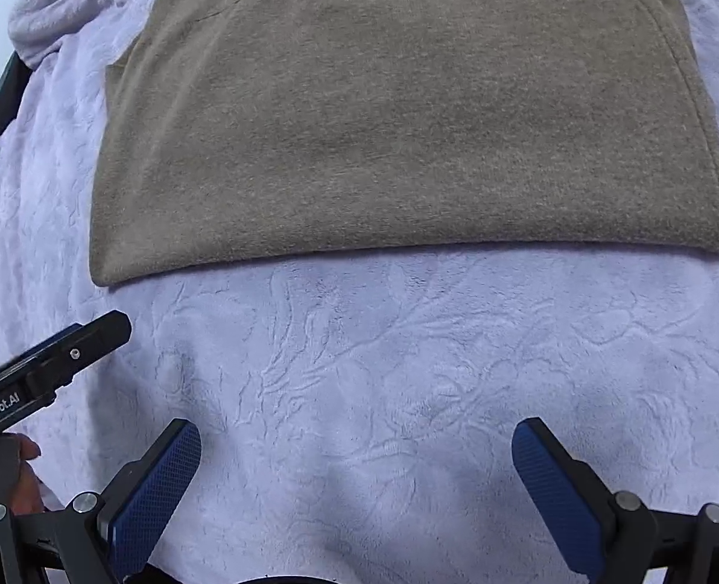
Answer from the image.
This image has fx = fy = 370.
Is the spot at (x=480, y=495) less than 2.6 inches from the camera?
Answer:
nope
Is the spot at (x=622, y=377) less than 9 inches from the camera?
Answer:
yep
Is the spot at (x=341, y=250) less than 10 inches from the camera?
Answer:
yep
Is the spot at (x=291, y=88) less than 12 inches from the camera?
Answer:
yep
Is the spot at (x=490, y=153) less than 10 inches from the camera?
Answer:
yep
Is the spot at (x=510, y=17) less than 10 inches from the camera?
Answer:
yep
